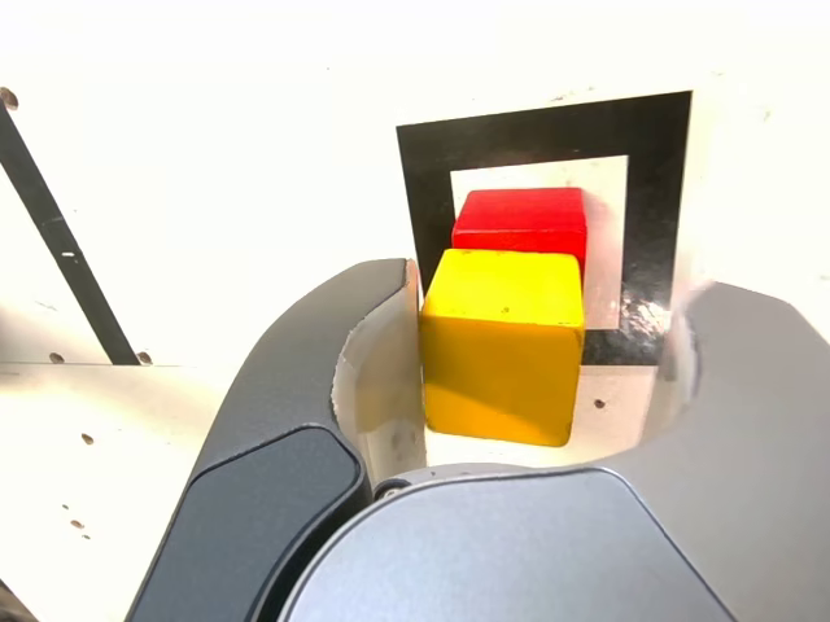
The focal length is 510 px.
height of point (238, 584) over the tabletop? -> 6.2 inches
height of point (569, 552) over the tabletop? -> 6.0 inches
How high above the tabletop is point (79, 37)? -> 0.0 inches
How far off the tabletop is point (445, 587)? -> 6.2 inches
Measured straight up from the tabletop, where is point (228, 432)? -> 5.5 inches
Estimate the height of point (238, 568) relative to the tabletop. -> 6.2 inches
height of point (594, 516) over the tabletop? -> 5.8 inches
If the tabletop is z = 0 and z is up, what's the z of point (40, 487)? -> 0.0 inches
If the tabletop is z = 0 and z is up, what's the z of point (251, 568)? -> 6.2 inches
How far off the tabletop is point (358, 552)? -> 6.1 inches
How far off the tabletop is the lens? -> 7.3 inches
